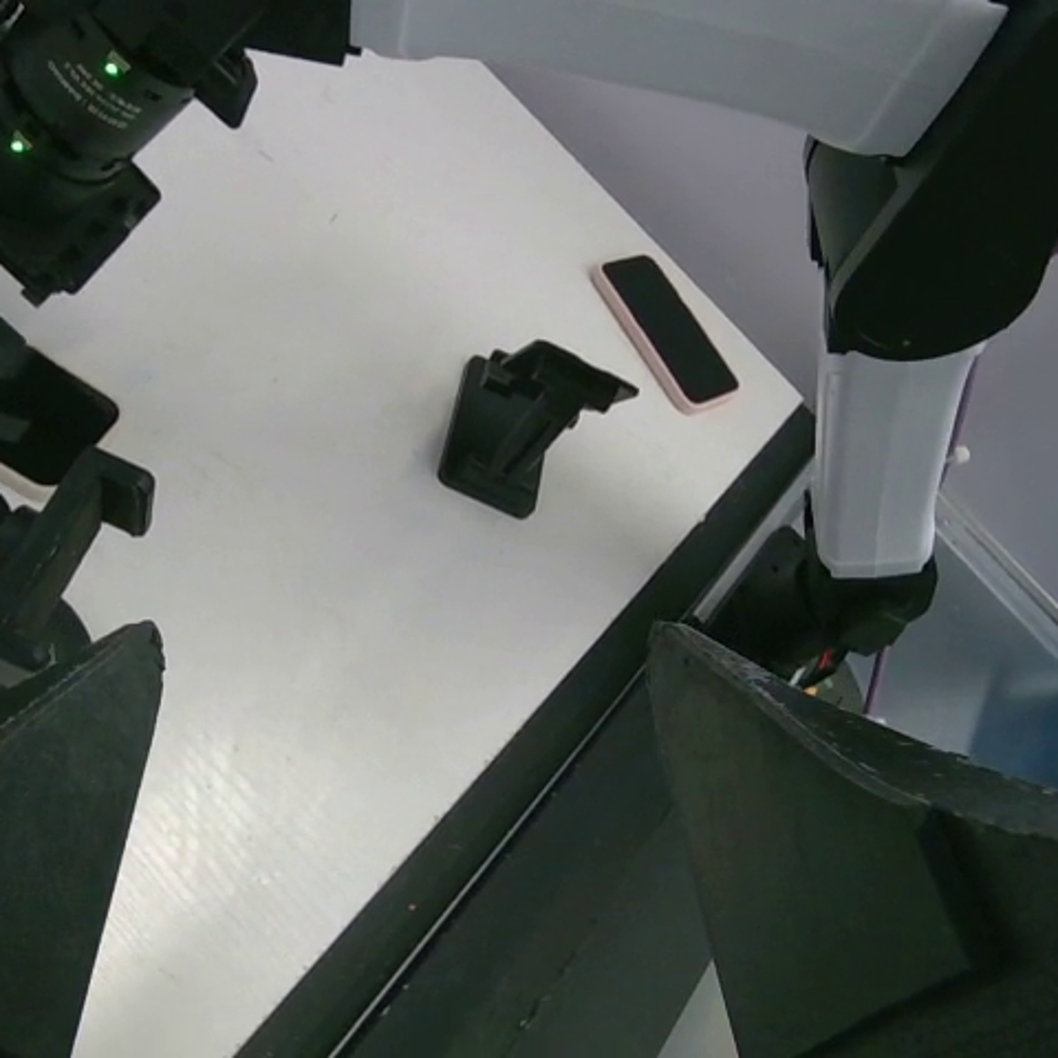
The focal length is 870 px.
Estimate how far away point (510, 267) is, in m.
0.686
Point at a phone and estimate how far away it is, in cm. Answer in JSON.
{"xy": [695, 375], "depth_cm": 70.8}
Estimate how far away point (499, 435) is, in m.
0.573
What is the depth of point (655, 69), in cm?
25.7
